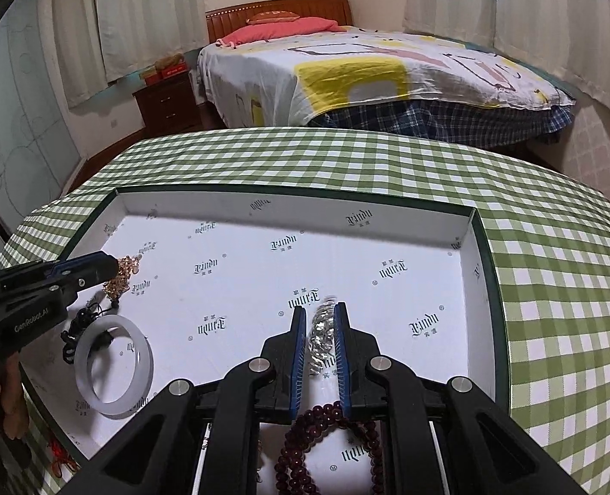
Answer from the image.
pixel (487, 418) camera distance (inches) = 1.7
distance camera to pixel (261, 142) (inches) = 13.8
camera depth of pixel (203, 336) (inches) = 5.7
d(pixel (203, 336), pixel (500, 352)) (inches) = 6.3
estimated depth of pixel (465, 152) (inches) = 11.4
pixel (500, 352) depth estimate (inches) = 3.4
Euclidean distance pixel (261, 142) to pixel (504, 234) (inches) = 12.6
